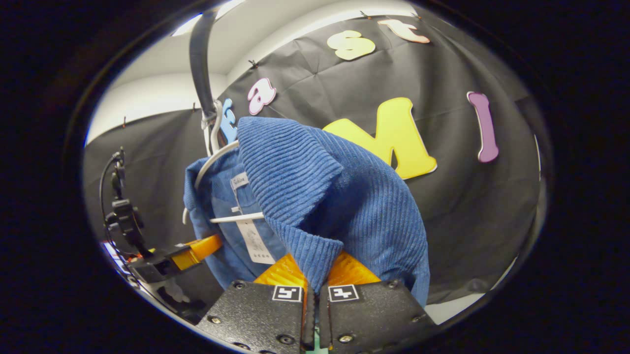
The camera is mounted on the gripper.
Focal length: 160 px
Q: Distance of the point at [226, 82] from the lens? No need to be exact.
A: 148 cm.
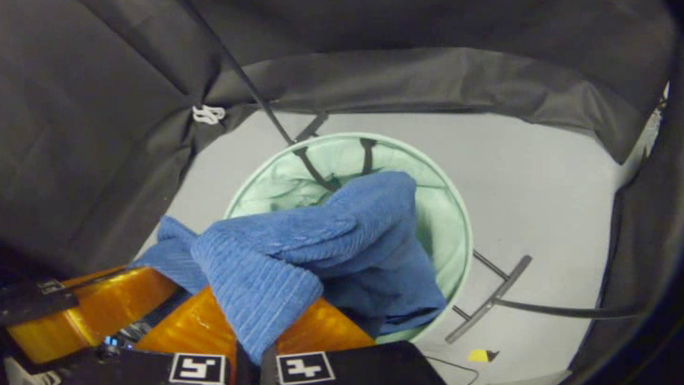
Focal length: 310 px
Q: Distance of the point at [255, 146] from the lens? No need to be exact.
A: 90 cm.
